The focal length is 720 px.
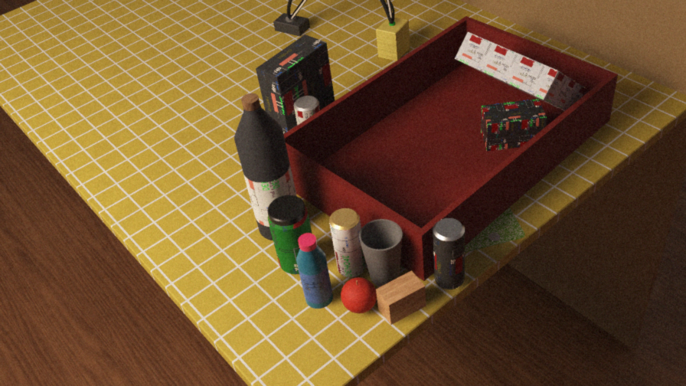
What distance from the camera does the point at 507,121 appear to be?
1.486m

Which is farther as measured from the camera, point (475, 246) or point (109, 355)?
point (109, 355)

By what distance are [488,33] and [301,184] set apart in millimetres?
592

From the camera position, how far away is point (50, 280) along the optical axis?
2.694m

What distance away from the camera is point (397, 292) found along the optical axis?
1.220m

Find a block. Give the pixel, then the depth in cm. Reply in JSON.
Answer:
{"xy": [401, 297], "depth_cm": 121.1}

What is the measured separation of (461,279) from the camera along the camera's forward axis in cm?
126.8

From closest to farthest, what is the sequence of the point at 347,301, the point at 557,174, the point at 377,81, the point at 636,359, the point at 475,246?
1. the point at 347,301
2. the point at 475,246
3. the point at 557,174
4. the point at 377,81
5. the point at 636,359

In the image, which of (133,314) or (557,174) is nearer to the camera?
(557,174)

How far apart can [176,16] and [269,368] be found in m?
1.285

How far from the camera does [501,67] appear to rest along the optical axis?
1436 mm

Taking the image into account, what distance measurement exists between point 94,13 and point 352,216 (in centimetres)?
135.7

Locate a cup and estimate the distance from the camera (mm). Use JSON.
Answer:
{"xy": [384, 259], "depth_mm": 1236}

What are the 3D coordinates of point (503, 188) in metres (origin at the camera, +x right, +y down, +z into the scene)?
(0.301, -0.009, 1.354)

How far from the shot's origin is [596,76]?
1518mm

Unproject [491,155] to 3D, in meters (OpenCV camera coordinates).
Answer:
(0.313, -0.080, 1.525)

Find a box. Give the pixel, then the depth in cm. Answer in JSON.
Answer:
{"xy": [295, 79], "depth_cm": 150.3}

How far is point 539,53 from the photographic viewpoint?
5.241 feet

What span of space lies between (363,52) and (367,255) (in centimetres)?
78.8

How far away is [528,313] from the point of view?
2352 mm

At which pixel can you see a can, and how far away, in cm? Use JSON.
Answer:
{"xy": [347, 242], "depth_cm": 125.6}
